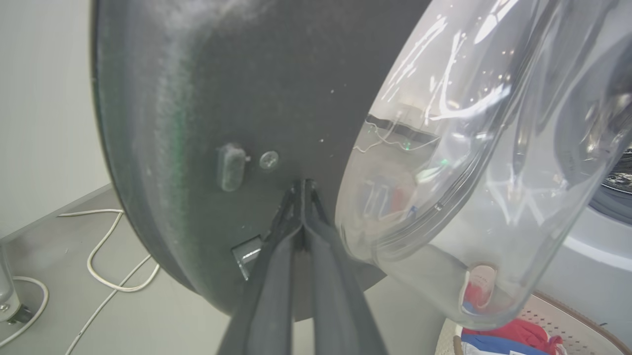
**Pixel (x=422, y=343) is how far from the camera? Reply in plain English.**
The depth of pixel (x=422, y=343) is 19.3 inches.

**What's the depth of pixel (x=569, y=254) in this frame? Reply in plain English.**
Pixel (x=569, y=254) is at a depth of 16.4 inches.

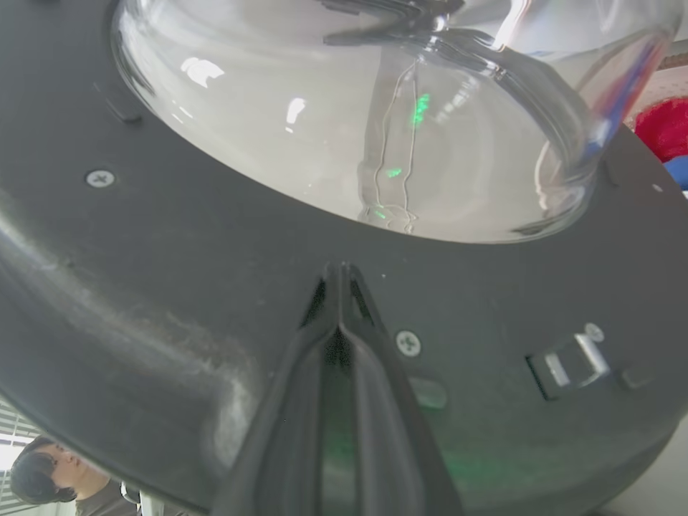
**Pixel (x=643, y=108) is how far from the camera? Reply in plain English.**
The depth of pixel (x=643, y=108) is 17.4 inches.

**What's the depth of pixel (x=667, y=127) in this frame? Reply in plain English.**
Pixel (x=667, y=127) is at a depth of 16.3 inches.

